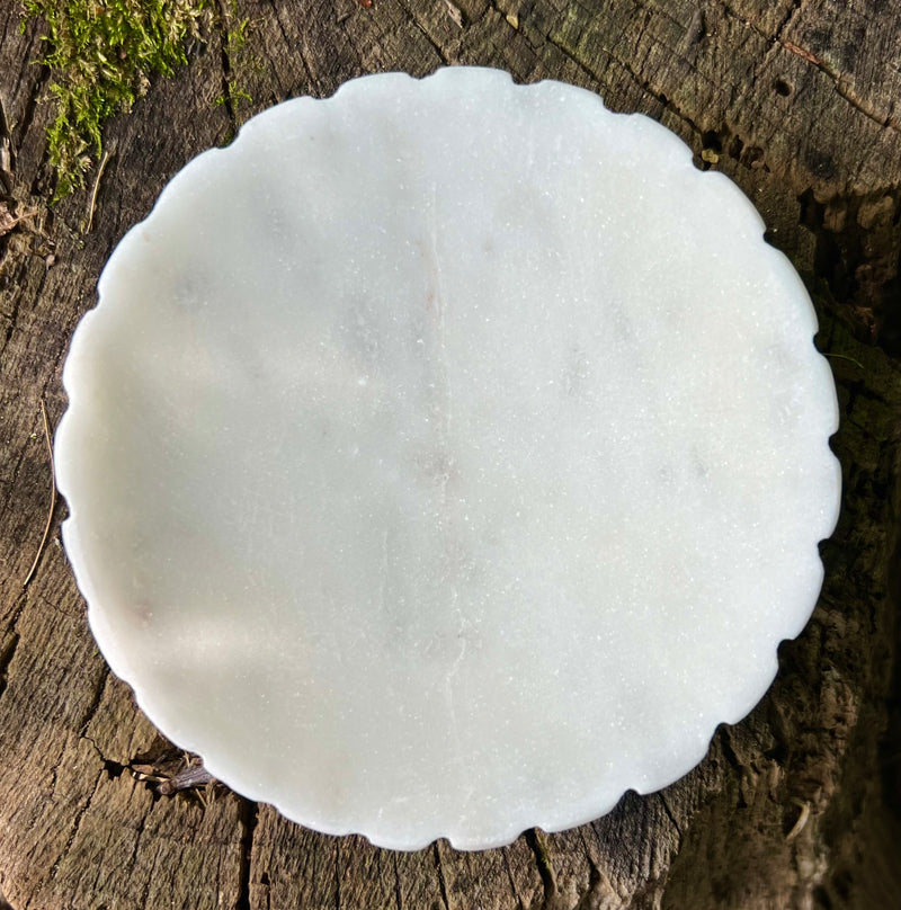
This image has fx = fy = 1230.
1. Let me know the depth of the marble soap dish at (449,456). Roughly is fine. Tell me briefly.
Roughly 19 cm.
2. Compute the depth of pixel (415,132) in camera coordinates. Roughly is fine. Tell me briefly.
19 cm from the camera.
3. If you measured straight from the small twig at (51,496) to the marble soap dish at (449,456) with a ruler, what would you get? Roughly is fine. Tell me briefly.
Somewhere around 7 cm.
